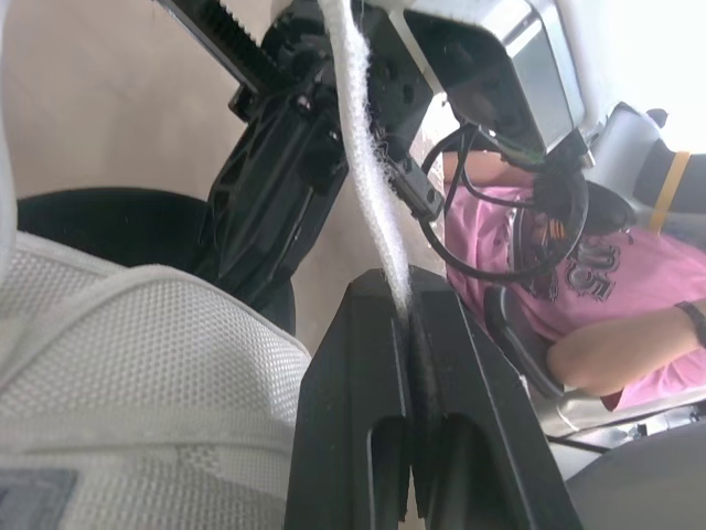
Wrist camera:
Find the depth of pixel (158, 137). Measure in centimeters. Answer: 18.1
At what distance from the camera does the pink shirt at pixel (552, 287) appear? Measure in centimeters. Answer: 80.4
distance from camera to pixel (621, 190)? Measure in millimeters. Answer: 249
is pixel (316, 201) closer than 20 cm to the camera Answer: yes
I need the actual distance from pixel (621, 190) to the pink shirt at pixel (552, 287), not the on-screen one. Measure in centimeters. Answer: 60.0
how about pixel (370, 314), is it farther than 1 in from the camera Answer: yes
